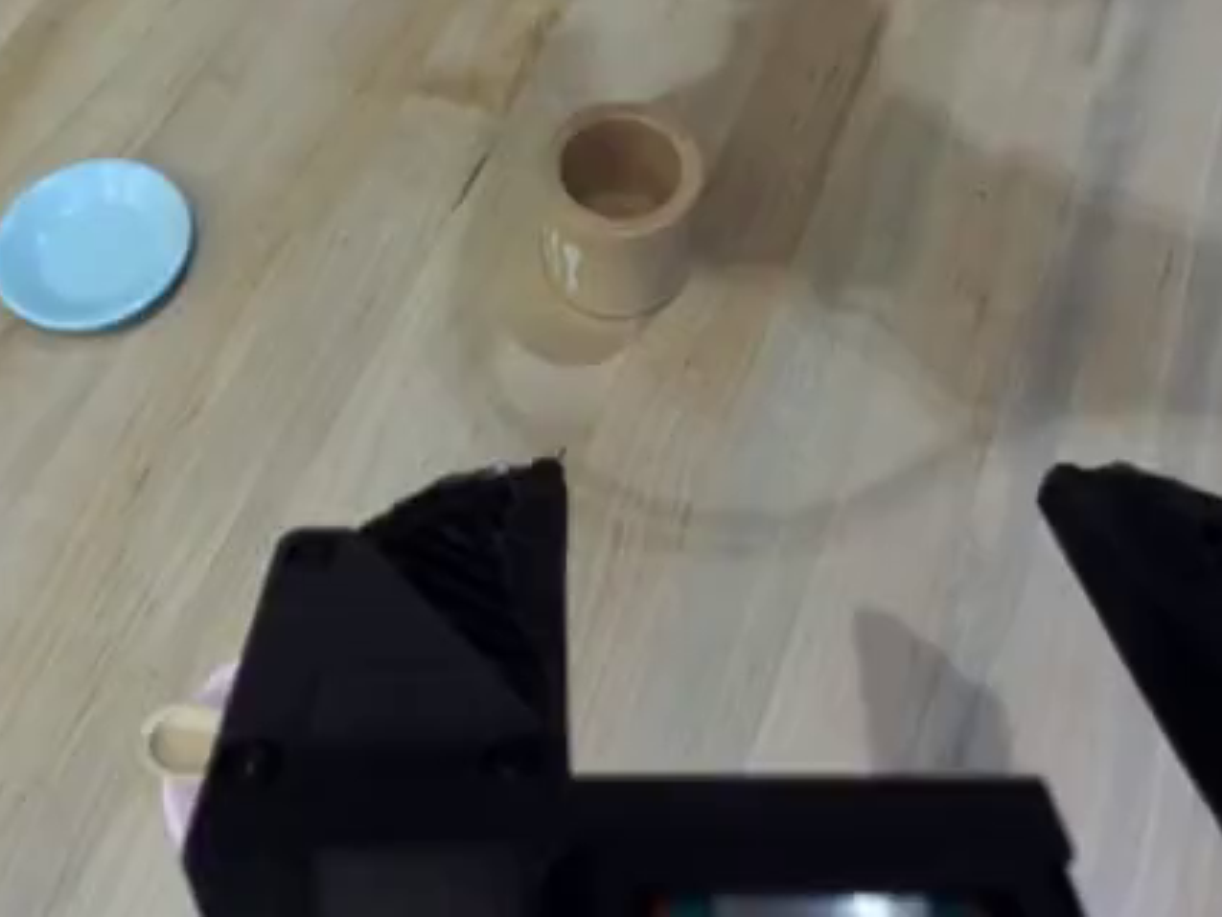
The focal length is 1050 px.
the depth at the tan container at (625, 156)?
A: 0.670m
B: 0.386m

B

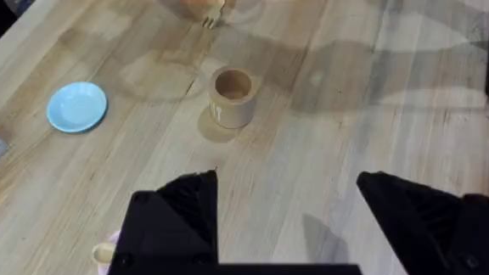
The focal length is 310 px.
the depth at the fork?
A: 3.699m
B: 1.876m
C: 0.952m
D: 0.483m

D

